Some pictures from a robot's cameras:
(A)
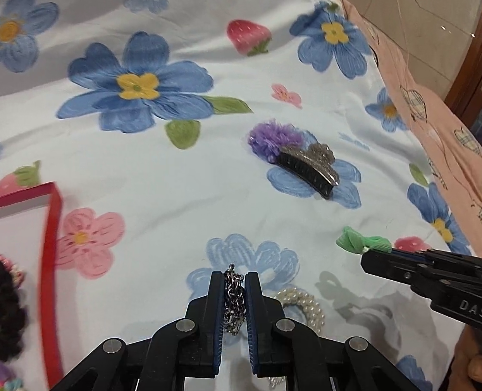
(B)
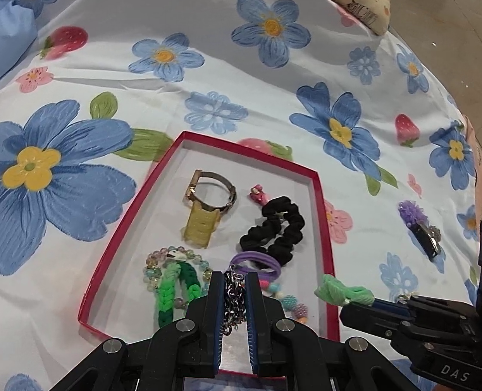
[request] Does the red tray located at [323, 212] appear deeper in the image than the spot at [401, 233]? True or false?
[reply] false
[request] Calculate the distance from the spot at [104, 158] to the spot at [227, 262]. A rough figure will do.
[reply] 19 cm
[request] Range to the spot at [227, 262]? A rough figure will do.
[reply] 23 cm
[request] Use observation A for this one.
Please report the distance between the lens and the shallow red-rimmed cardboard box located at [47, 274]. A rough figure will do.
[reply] 14 cm
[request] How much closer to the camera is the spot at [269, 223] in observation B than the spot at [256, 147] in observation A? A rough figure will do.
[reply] 7 cm
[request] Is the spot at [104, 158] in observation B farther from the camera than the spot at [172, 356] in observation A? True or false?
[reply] true
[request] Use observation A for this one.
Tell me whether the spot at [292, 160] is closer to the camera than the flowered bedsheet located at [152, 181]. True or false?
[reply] false
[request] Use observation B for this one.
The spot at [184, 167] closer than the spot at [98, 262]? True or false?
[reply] false
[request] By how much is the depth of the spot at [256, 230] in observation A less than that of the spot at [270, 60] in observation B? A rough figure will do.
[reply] 21 cm
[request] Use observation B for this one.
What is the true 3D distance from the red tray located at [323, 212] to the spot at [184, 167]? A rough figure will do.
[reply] 19 cm
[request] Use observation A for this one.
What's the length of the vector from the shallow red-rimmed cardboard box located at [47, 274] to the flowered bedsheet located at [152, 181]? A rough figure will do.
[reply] 15 cm
